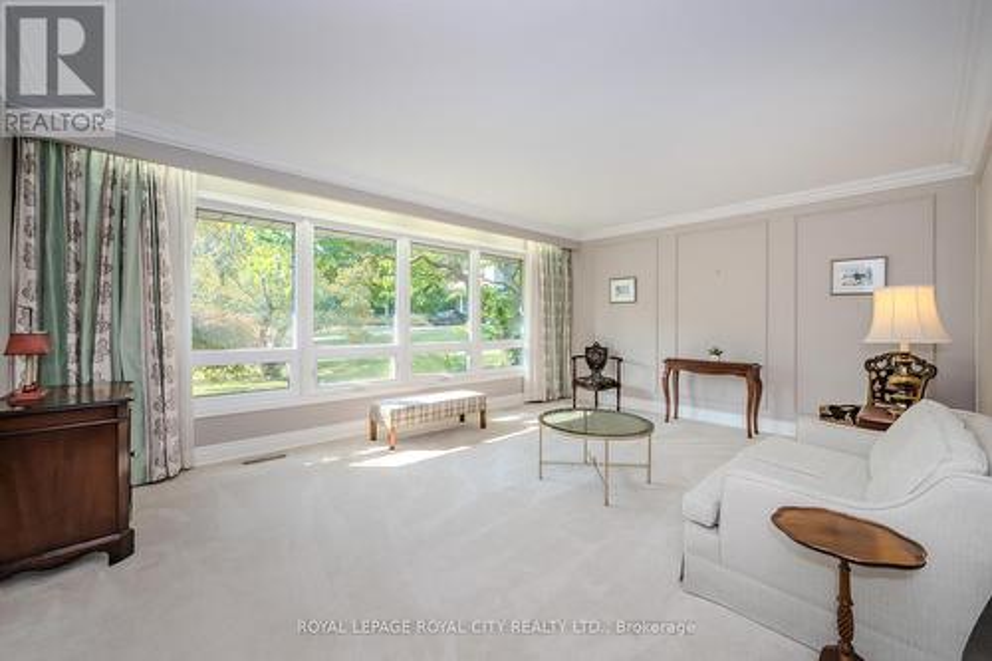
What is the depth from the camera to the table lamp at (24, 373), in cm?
206.4
